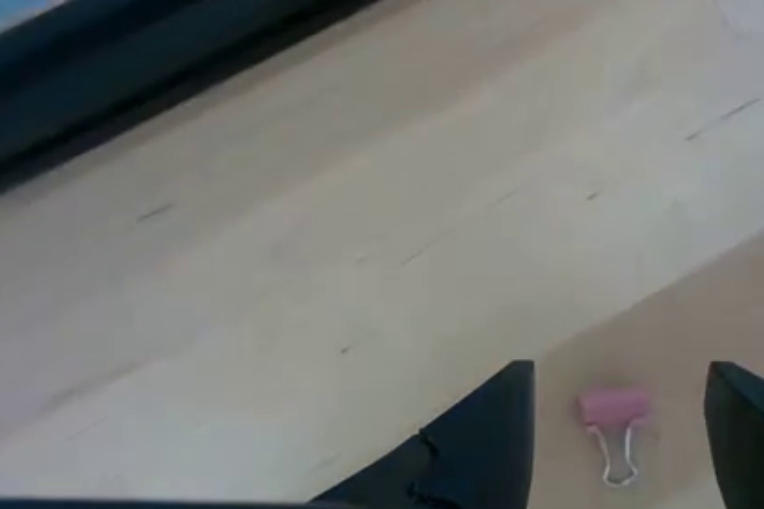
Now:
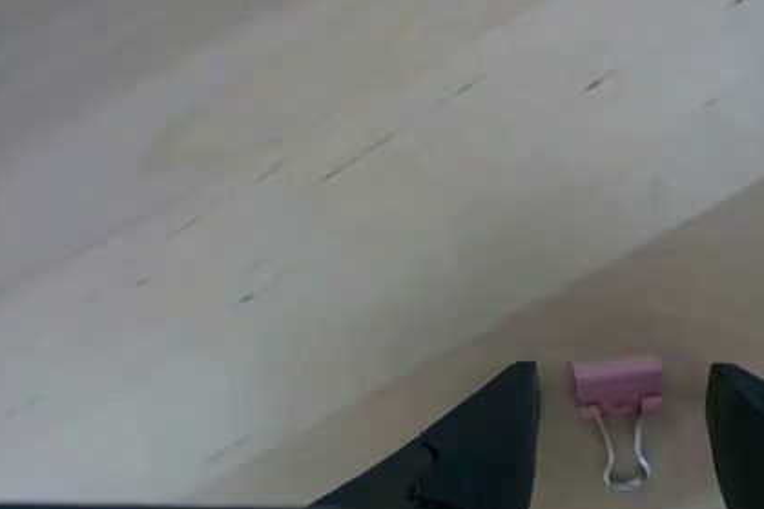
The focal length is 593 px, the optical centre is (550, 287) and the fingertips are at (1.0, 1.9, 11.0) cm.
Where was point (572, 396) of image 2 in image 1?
[579, 418]
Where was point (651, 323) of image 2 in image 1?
[642, 363]
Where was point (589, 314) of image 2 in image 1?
[592, 360]
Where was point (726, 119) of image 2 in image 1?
[691, 213]
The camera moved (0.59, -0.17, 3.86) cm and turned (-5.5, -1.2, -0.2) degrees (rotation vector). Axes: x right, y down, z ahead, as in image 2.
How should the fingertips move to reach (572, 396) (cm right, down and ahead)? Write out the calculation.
Same point in image 1: (579, 418)
Lens distortion: small
With the camera's turn undone = (579, 418) rotated by (5.5, 1.2, 0.2) degrees = (591, 360)
Disparity in y = 360 - 396 = -36 px
Pixels from centre = 360 - 287 = 73 px
Depth = (focal length * move down - pixels from centre * move ahead) / disparity = (593 * (-0.17) - 73 * 3.86) / (-36) = (-100.81 - 281.78) / (-36) = -382.59 / (-36) = 10.6 cm
Right of the camera = (x - centre x) * depth / focal length = (572 - 550) * 10.6 / 593 = 0.4 cm
Down from the camera = (y - centre y) * depth / focal length = (396 - 287) * 10.6 / 593 = 1.9 cm
Offset = (right, down, depth) - fingertips = (0.4, 1.9, 10.6) - (1.0, 1.9, 11.0) = (-0.6, 0.0, -0.4) cm
Would closing now pinch that exact spot? yes
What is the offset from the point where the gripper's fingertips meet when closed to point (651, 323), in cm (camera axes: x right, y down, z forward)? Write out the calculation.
Same point in image 1: (642, 363)
Lens distortion: small
With the camera's turn undone = (642, 363) rotated by (5.5, 1.2, 0.2) degrees = (654, 306)
Disparity in y = 306 - 323 = -17 px
Pixels from centre = 306 - 287 = 19 px
Depth = (focal length * move down - pixels from centre * move ahead) / disparity = (593 * (-0.17) - 19 * 3.86) / (-17) = (-100.81 - 73.34) / (-17) = -174.15 / (-17) = 10.2 cm
Right of the camera = (x - centre x) * depth / focal length = (651 - 550) * 10.2 / 593 = 1.7 cm
Down from the camera = (y - centre y) * depth / focal length = (323 - 287) * 10.2 / 593 = 0.6 cm
Offset = (right, down, depth) - fingertips = (1.7, 0.6, 10.2) - (1.0, 1.9, 11.0) = (0.7, -1.3, -0.8) cm
Would closing now pinch that exact spot? maybe
